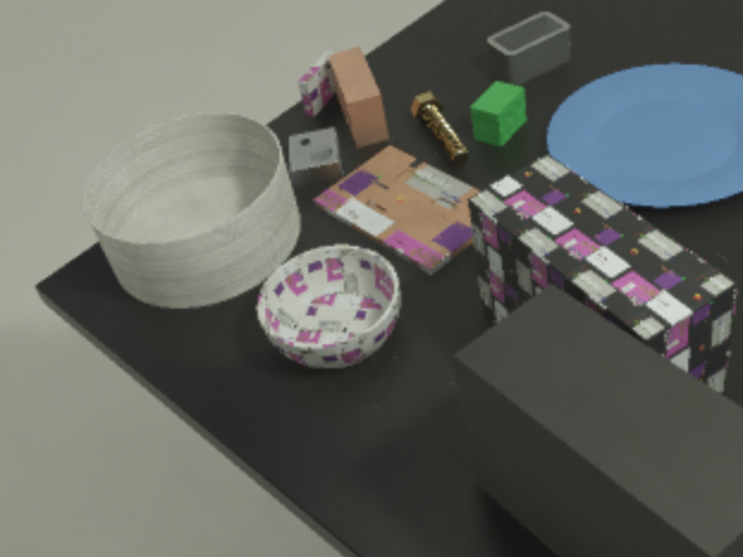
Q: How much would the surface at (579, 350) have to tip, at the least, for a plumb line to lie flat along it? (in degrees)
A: 90
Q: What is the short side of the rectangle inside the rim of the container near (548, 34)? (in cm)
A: 4
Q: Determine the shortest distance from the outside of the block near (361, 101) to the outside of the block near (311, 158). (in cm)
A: 2
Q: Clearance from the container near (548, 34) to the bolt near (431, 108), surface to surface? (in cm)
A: 9
